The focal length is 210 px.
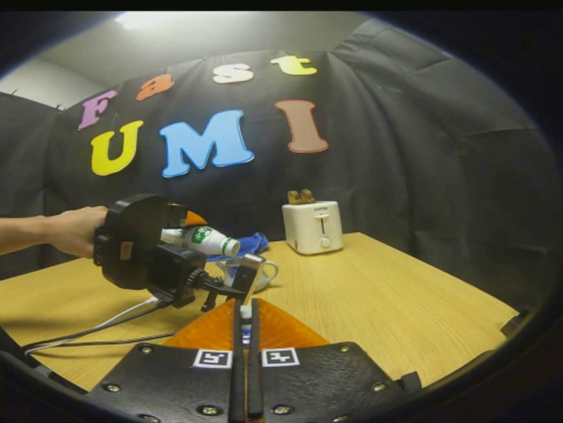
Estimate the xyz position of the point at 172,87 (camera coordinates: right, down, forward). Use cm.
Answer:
(-43.9, -69.4, 66.5)

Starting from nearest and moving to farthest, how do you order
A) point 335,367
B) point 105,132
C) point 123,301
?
point 335,367 → point 123,301 → point 105,132

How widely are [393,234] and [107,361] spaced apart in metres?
0.968

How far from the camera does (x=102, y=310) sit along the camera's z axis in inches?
8.07

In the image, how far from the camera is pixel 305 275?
15.42 inches

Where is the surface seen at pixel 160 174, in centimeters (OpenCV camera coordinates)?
(-46.0, -18.2, 68.5)

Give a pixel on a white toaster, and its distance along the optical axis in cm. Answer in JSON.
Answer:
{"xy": [313, 225], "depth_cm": 53.4}

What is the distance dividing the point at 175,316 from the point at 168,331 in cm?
4.2

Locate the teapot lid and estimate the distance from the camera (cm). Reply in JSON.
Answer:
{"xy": [244, 312], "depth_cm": 11.2}

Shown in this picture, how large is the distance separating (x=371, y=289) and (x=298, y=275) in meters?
0.163

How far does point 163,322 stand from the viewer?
0.207 metres

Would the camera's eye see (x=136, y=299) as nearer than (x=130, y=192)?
Yes

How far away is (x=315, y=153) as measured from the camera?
738 millimetres

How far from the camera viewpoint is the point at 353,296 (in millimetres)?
280

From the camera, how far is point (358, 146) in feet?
2.446

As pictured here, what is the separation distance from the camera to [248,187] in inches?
28.55

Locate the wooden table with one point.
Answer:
(392, 312)

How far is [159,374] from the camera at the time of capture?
36 mm

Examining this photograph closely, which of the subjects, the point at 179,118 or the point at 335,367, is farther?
the point at 179,118

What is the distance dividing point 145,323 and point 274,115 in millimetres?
821
